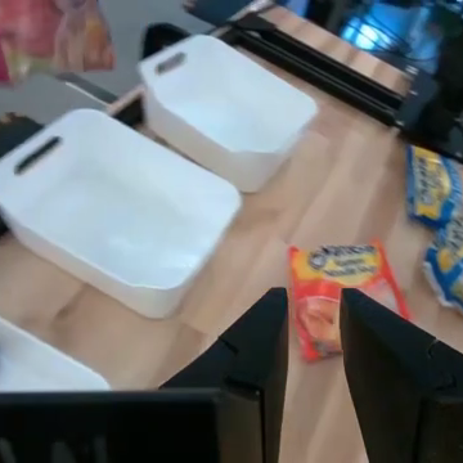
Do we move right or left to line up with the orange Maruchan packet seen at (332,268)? Right.
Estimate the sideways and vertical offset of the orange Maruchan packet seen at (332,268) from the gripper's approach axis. 4.9 cm to the right and 12.7 cm down.
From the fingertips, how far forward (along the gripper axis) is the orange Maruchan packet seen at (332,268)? 30.5 cm.
